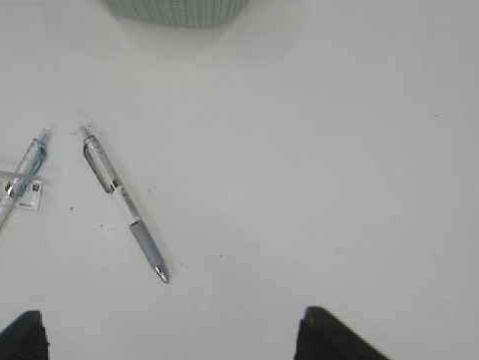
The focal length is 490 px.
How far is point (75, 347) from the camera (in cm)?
40.1
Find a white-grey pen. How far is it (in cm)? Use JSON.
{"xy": [123, 202], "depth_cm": 40.2}
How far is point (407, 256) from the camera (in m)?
0.385
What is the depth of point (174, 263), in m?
0.401
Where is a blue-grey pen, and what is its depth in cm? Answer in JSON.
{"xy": [1, 209], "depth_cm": 41.0}
